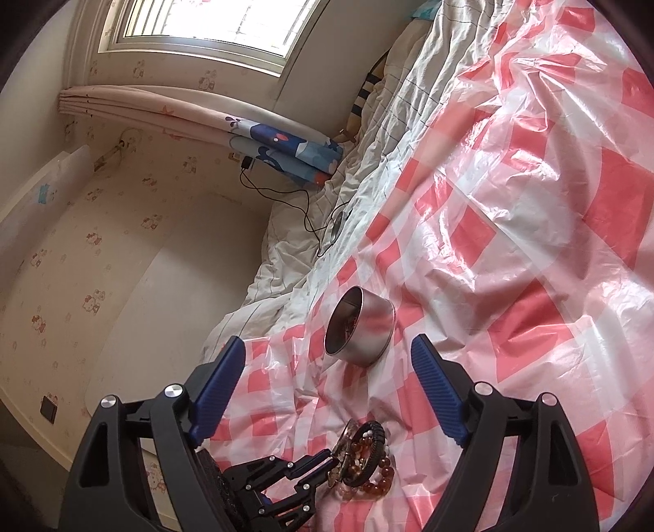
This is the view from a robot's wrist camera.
1. What's the camera depth reading for point (195, 203)?
about 125.6 centimetres
2. is the curtain located at (285, 152) nearer to camera compared to point (296, 447)
(yes/no)
no
3. Where along the depth axis is point (482, 182), counting from the camera?
about 20.1 centimetres
4. Please verify whether the lens is less than 83 centimetres from point (296, 424). (yes/no)
yes
5. Say the depth of point (250, 195).
about 133.0 centimetres
6. quick q: point (226, 437) under 100 centimetres from the cam? (yes/no)
yes
7. Depth of point (155, 304) from the viewer?
about 87.4 centimetres
8. how far the curtain located at (285, 152) from point (226, 437)
about 96.0 centimetres
